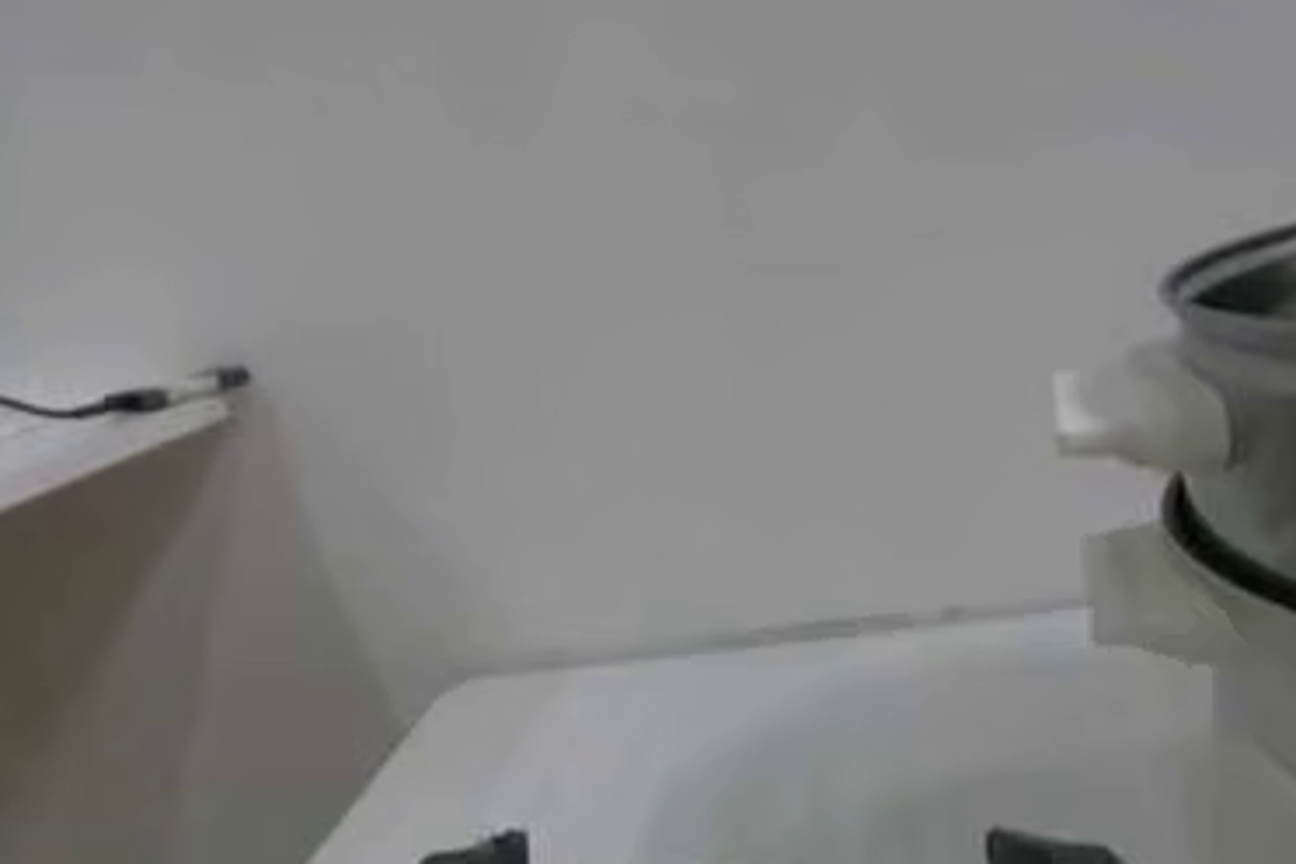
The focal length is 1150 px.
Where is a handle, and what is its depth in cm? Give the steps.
Position in the image: (1134, 409)
Endpoints: (1057, 407), (1224, 407)
Span in pixels = 1224 - 1057 = 167 px
Real span ~ 4.8 cm
Distance = focal length * real span / span in pixels = 1150 * 4.8 / 167 = 33.1 cm
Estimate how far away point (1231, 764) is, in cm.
35.9
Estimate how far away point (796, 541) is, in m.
0.69
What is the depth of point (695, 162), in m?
0.62
